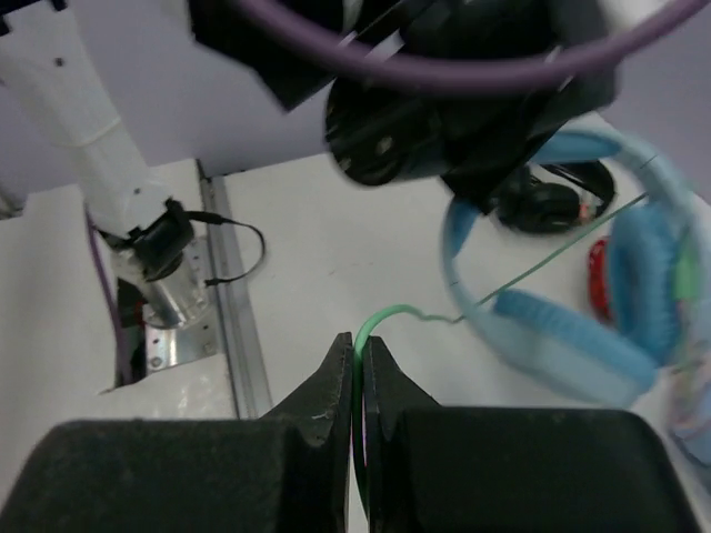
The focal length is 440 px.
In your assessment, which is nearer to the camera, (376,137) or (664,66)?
(376,137)

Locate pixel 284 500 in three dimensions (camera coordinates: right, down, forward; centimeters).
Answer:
(-0.6, 1.8, 3.3)

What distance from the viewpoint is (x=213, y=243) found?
25.02 inches

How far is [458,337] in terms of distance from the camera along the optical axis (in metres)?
0.530

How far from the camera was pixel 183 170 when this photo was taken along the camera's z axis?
0.730 meters

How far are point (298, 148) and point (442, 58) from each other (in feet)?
2.202

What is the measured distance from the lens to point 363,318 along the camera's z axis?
550 mm

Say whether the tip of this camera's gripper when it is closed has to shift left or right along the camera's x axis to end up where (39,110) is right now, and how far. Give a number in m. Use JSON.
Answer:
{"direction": "left", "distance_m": 0.239}

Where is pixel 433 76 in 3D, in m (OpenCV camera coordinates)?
(0.026, -0.069, 0.155)

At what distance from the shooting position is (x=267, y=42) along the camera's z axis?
6.73 inches

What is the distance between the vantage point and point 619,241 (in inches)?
12.80

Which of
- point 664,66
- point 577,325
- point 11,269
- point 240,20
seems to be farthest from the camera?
point 664,66

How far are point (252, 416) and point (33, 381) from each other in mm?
268

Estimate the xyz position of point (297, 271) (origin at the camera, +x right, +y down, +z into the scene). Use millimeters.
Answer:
(-87, 3, 600)

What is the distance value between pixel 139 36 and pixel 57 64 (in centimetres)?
33.3

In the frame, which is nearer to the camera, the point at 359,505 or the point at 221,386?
the point at 359,505

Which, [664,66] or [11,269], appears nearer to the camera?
[11,269]

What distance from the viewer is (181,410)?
0.476 m

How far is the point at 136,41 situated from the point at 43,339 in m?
0.413

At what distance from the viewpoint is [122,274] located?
0.474 metres

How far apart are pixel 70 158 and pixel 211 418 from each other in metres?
0.287

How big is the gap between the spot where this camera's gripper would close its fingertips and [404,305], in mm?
414

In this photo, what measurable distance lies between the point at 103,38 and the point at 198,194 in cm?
23.8

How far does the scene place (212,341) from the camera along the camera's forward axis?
52.5 cm

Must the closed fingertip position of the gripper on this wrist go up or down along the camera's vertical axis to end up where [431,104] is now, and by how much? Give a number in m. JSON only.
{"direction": "up", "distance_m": 0.089}

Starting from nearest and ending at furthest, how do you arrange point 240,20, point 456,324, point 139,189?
point 240,20
point 139,189
point 456,324

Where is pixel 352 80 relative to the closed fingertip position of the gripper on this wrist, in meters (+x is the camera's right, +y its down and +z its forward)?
(-0.002, -0.108, 0.046)
